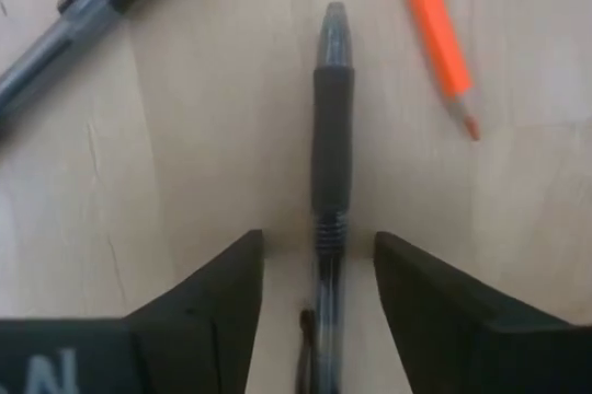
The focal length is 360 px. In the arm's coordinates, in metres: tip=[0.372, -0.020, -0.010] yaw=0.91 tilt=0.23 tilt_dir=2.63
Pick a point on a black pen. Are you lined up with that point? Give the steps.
Black pen: at (331, 164)
Where the gripper would land: (323, 256)
Gap right in the picture ~ 0.001 m
Gap up in the picture ~ 0.028 m
Picture right, in the arm's axes = (cos(yaw), sin(yaw)) = (cos(0.91), sin(0.91)) = (0.614, 0.790)
Picture up, in the arm's axes = (-sin(yaw), cos(yaw)) = (-0.790, 0.614)
Move = gap right * picture right + gap up * picture up = 0.001 * (0.614, 0.790) + 0.028 * (-0.790, 0.614) = (-0.022, 0.018) m
Target = tip + move = (0.372, -0.020) + (-0.022, 0.018) = (0.350, -0.002) m
Distance to move = sqrt((-0.022)**2 + 0.018**2) = 0.028 m
Lined up (within 0.02 m)? 0.028 >= 0.02, so no
